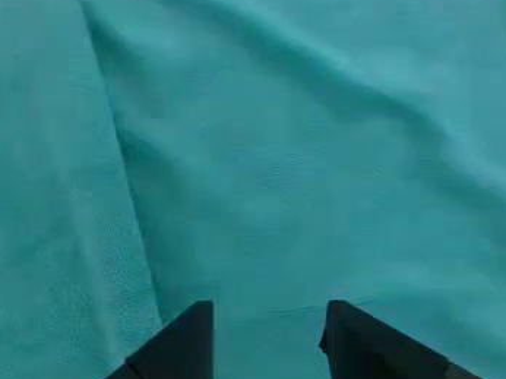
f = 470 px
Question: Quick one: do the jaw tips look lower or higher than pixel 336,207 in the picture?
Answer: lower

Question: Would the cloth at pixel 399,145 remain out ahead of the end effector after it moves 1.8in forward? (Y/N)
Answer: Y

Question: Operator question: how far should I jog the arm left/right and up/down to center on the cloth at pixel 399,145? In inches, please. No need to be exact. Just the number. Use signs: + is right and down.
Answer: (2, -1)

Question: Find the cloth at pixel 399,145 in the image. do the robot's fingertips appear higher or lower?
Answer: lower

